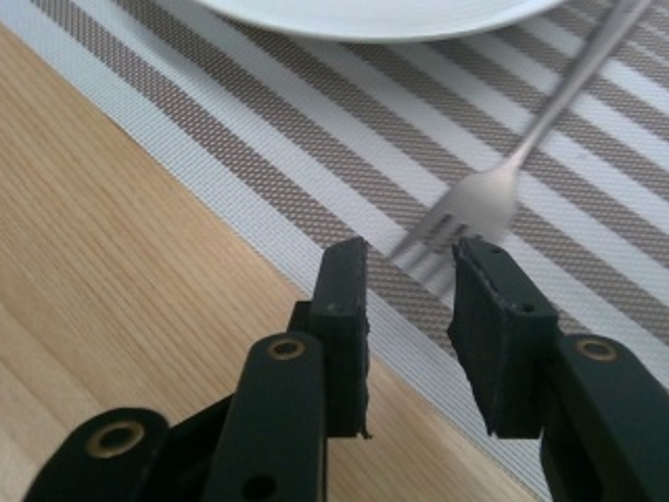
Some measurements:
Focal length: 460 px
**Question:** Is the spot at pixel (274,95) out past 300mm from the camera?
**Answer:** No

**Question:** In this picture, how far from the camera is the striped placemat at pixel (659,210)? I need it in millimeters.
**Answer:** 146mm

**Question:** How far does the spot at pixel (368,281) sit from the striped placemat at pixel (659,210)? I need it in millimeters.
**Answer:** 103mm

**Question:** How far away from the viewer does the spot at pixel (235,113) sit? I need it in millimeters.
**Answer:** 169mm

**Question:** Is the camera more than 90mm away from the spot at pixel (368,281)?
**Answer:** Yes

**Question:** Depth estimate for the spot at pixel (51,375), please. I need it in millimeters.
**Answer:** 139mm

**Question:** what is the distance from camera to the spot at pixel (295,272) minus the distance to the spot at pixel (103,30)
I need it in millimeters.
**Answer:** -43mm

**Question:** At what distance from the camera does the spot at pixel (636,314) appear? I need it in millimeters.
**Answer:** 134mm

